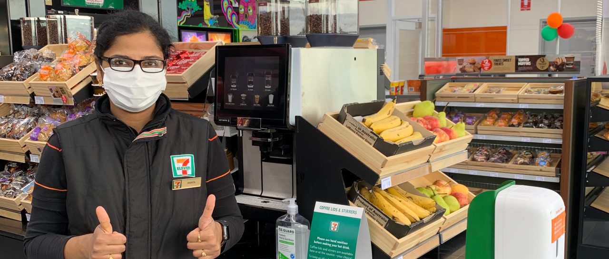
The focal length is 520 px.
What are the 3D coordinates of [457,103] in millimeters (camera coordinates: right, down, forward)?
(1587, -267, 5426)

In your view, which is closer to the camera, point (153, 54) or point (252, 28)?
point (153, 54)

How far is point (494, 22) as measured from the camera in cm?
919

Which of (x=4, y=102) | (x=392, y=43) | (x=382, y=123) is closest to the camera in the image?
(x=382, y=123)

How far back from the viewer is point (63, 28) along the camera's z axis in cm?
396

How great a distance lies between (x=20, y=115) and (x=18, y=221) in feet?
2.46

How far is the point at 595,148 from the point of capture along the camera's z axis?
14.0 ft

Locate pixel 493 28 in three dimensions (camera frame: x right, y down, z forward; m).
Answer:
(3.02, -1.62, 8.36)

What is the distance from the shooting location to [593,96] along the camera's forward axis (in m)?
4.36

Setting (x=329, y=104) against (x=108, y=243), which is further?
(x=329, y=104)

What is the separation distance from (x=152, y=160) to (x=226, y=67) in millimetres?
992

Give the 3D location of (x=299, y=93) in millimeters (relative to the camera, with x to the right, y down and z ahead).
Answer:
(-24, -158, 2314)

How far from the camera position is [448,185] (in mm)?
2842

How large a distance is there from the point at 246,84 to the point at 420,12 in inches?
381

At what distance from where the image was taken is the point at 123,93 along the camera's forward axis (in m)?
1.59

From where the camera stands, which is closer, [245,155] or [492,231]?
[492,231]

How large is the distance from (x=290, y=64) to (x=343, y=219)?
2.43 feet

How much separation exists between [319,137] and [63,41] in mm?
2654

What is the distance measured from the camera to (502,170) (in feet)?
17.2

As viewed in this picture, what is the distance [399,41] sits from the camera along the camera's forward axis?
11617 mm

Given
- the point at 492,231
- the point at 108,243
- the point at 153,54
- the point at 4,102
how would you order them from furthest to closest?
the point at 4,102, the point at 153,54, the point at 108,243, the point at 492,231

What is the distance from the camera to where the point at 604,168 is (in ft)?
14.4

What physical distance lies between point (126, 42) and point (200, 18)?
7.18m
